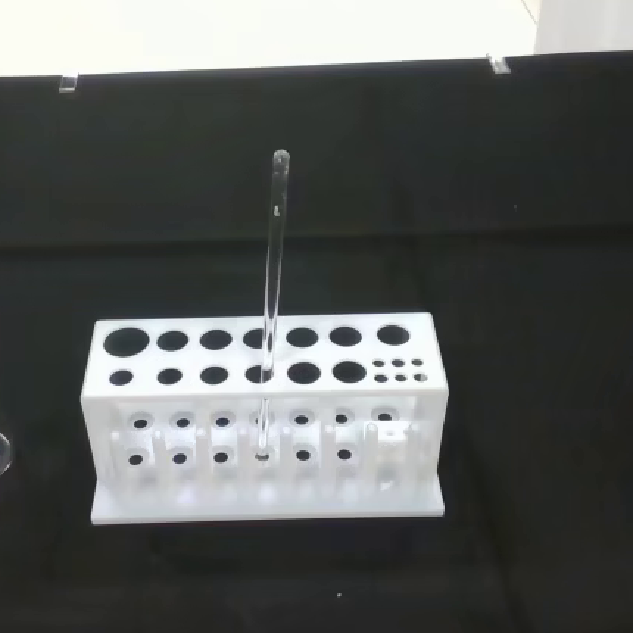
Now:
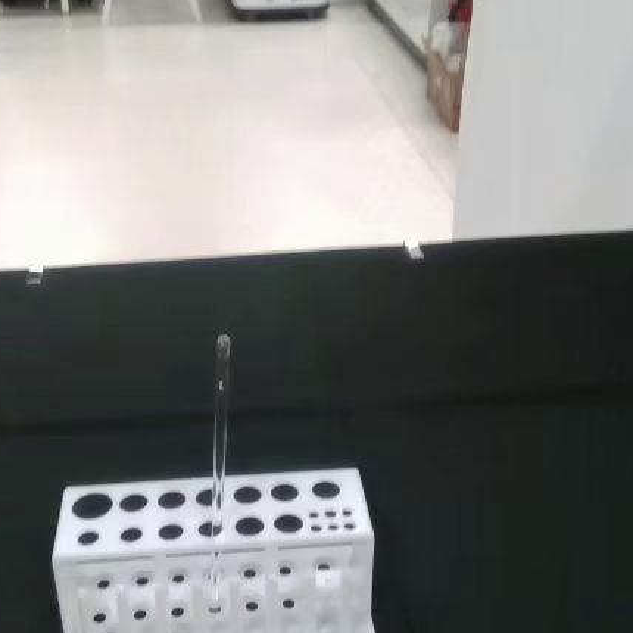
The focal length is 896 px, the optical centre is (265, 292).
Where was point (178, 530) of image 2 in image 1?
[223, 373]
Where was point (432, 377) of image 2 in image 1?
[514, 210]
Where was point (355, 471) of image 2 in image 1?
[428, 316]
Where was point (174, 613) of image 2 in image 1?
[217, 458]
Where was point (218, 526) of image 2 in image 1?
[268, 370]
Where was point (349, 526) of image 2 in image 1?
[419, 377]
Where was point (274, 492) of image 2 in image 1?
[333, 335]
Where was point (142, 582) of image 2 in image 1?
[182, 423]
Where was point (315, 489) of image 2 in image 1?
[381, 334]
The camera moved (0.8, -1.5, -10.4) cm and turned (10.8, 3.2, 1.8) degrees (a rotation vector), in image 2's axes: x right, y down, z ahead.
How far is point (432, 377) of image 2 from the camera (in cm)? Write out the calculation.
Match in image 1: (514, 210)
Lens distortion: small
Without the rotation = (514, 210) rotated by (-10.8, -3.2, -1.8) degrees = (461, 372)
Parallax in x = 461 - 432 = 29 px
Pixels from centre = 461 - 265 = 196 px
Depth = (focal length * move right - pixels from centre * move ahead) / parallax = (896 * 0.8 - 196 * (-10.4)) / 29 = (716.8 - (-2038.4)) / 29 = 2755.2 / 29 = 95.0 cm
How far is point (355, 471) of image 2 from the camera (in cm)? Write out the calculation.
Match in image 1: (428, 316)
Lens distortion: small
Without the rotation = (428, 316) rotated by (-10.8, -3.2, -1.8) degrees = (383, 482)
Parallax in x = 383 - 355 = 28 px
Pixels from centre = 383 - 265 = 118 px
Depth = (focal length * move right - pixels from centre * move ahead) / parallax = (896 * 0.8 - 118 * (-10.4)) / 28 = (716.8 - (-1227.2)) / 28 = 1944 / 28 = 69.4 cm
